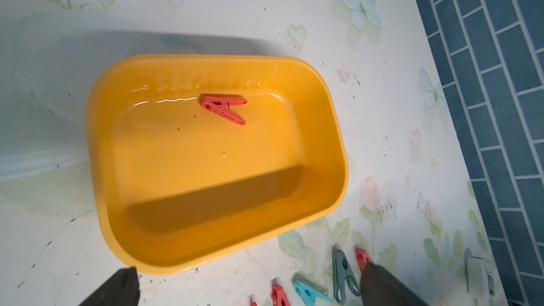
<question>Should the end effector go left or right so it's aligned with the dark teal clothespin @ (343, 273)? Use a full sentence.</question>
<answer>The lateral correction needed for the dark teal clothespin @ (343, 273) is to the right.</answer>
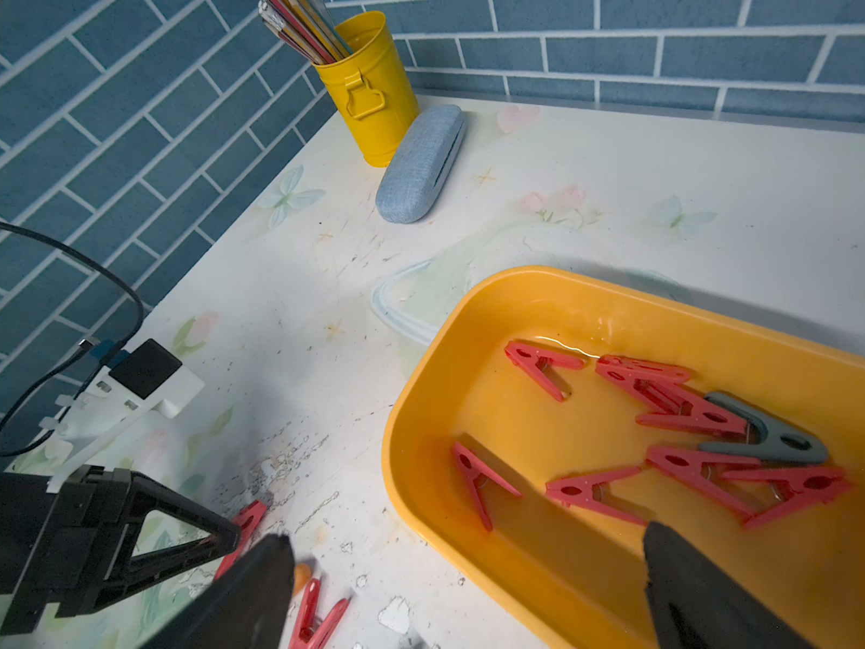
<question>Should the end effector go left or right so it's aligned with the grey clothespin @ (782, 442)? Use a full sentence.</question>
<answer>The lateral correction needed for the grey clothespin @ (782, 442) is to the right.</answer>
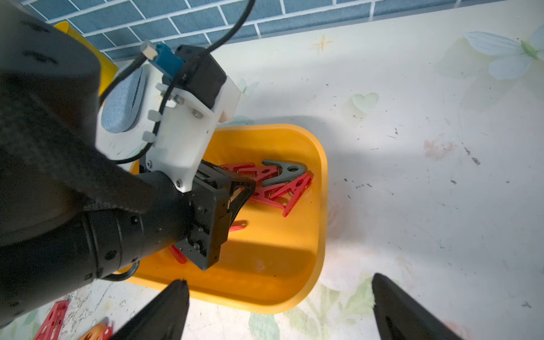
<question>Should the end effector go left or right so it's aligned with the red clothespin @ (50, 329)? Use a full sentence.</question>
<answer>The lateral correction needed for the red clothespin @ (50, 329) is to the left.</answer>
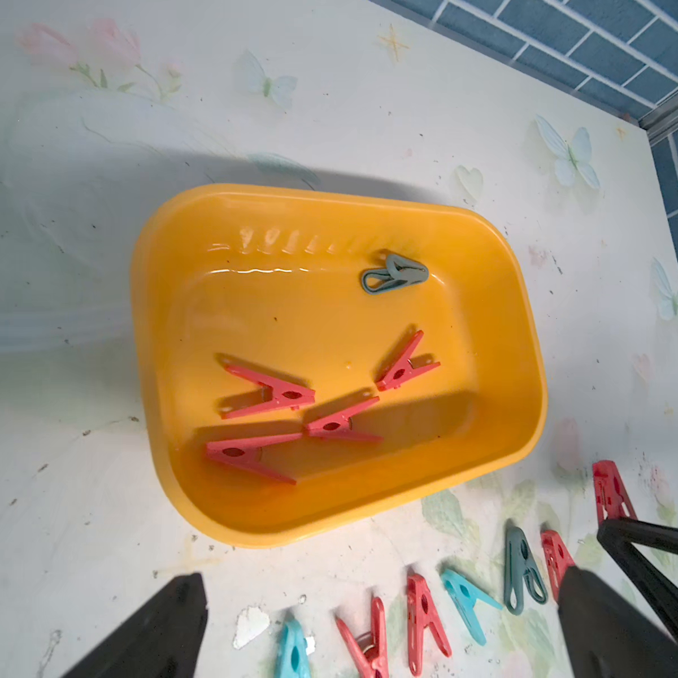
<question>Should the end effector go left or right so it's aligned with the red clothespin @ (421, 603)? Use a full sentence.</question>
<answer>The lateral correction needed for the red clothespin @ (421, 603) is to the right.</answer>
